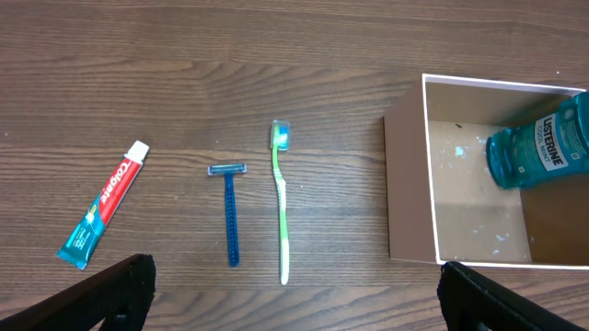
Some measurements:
Comparing the blue mouthwash bottle seen at 537,151 with the blue razor seen at 224,169, which one lies farther from the fingertips of the gripper?
Answer: blue mouthwash bottle
Which way must the green toothbrush seen at 281,127 move to reach the blue mouthwash bottle seen at 537,151, left or right?
Answer: right
Moving the gripper 0.2 metres ahead, are its fingertips left short of the green toothbrush seen at 281,127?
Answer: Yep.
